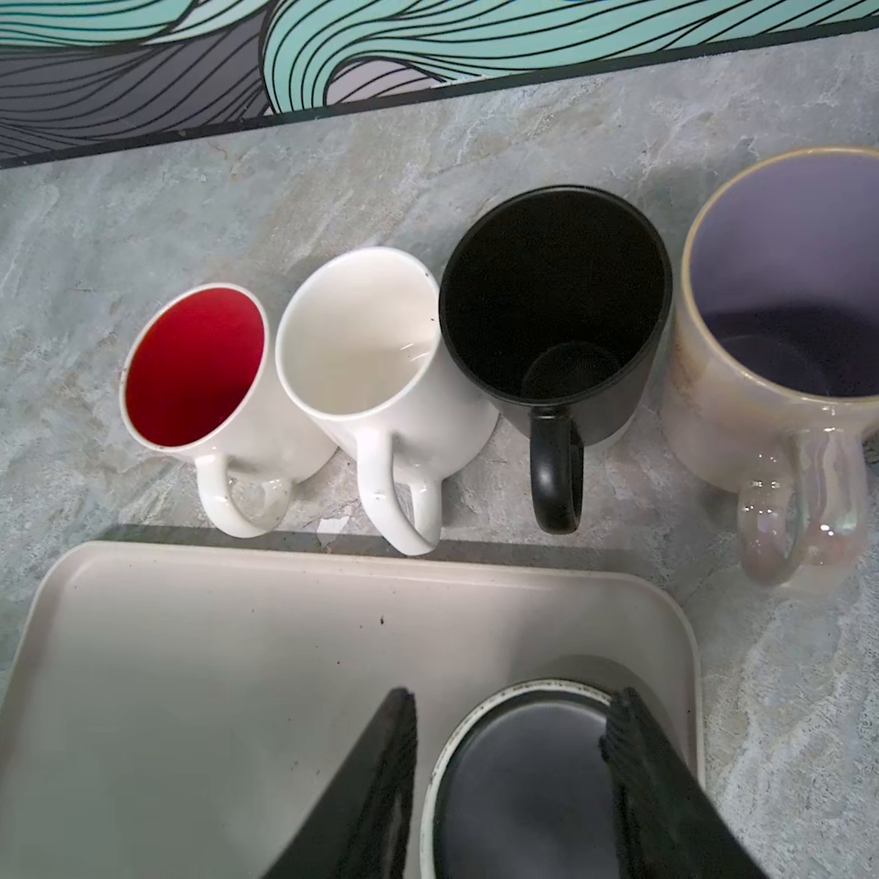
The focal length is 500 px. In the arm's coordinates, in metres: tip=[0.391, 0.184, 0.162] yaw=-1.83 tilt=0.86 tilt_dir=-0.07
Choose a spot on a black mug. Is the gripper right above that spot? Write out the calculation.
Black mug: pixel (523, 784)
Where the gripper would land: (544, 688)
Gap right in the image ~ -0.007 m
Gap up in the image ~ -0.024 m
Image right, in the arm's axes = (cos(yaw), sin(yaw)) = (cos(-1.83), sin(-1.83)) = (-0.256, -0.967)
Image up, in the arm's axes = (-sin(yaw), cos(yaw)) = (0.967, -0.256)
Move = gap right * image right + gap up * image up = -0.007 * (-0.256, -0.967) + (-0.024) * (0.967, -0.256) = (-0.021, 0.013) m
Target = tip + move = (0.391, 0.184) + (-0.021, 0.013) = (0.370, 0.197) m
Distance to move = sqrt((-0.021)**2 + 0.013**2) = 0.025 m
Lined up (within 0.02 m)? 0.025 >= 0.02, so no
